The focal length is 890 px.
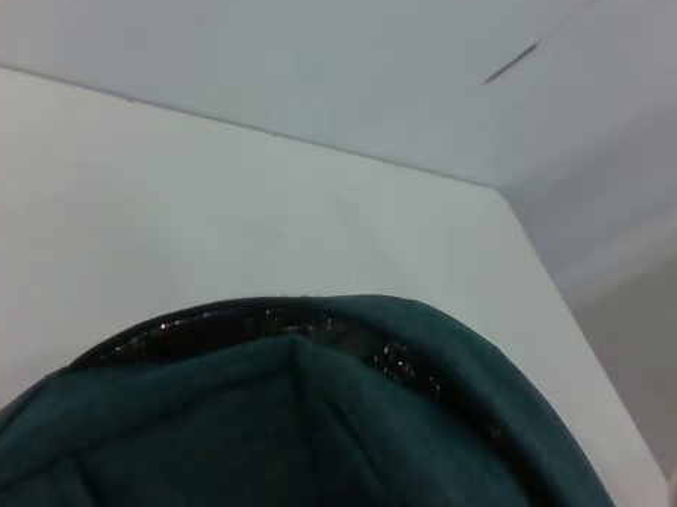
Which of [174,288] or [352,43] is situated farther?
[352,43]

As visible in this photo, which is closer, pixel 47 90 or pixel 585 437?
pixel 47 90

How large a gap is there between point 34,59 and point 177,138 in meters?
0.10

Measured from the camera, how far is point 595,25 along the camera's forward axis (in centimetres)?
65.6

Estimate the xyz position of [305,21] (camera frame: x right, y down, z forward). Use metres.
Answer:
(-0.019, -0.130, 0.501)

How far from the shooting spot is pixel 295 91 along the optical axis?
0.57m

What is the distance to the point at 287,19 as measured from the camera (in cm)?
49.4

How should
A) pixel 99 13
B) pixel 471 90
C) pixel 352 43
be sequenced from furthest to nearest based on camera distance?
pixel 471 90 > pixel 352 43 > pixel 99 13

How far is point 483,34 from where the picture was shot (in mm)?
600

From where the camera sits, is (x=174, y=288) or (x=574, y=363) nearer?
(x=174, y=288)

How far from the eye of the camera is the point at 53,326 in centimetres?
37.4

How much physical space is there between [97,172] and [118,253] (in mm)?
48

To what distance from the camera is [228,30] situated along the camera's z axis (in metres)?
0.48

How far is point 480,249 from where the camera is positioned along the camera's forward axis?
785mm

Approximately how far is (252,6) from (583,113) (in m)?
0.42

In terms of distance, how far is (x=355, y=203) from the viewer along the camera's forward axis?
2.133ft

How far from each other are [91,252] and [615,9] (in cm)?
42.0

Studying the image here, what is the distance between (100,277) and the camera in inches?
16.20

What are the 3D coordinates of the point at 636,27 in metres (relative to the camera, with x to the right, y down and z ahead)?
(0.220, -0.169, 0.688)

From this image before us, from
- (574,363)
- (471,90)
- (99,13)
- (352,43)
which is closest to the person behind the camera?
(99,13)

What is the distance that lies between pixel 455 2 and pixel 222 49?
150 mm

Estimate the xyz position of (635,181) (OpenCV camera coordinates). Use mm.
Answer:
(343, -84, 1074)

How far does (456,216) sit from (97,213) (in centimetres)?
41.2
